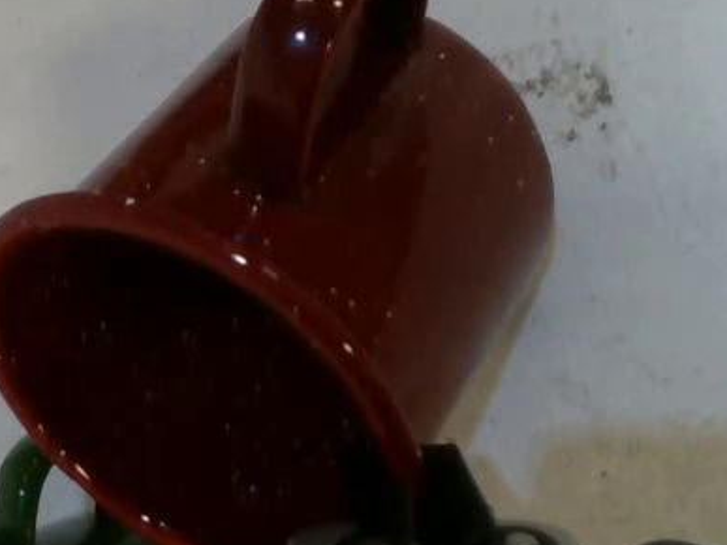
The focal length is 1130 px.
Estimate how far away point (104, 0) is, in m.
0.320
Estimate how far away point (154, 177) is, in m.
0.170
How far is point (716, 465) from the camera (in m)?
0.256
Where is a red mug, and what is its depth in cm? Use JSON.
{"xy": [269, 294], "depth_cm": 15.8}
